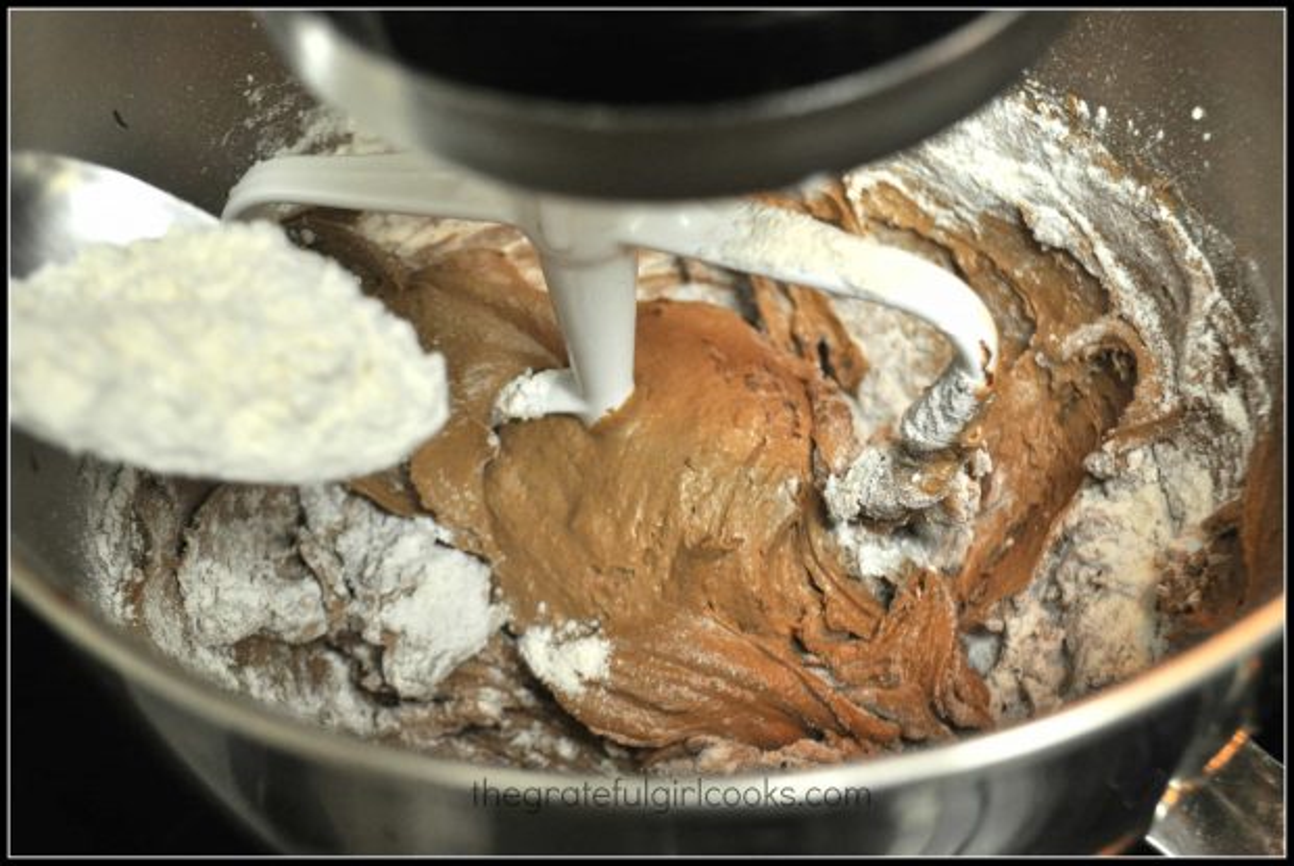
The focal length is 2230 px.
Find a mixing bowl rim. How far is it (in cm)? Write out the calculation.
Location: (794, 779)
Opposite edges: (11, 581), (1253, 654)
Apparent size = sqrt((1253 - 11)^2 + (654 - 581)^2) = 1244 px
Real size: about 20.0 cm
Distance = focal length * real size / apparent size = 2230 * 20.0 / 1244 = 35.9 cm
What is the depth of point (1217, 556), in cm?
45.9
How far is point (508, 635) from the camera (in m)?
0.499
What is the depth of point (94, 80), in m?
0.464
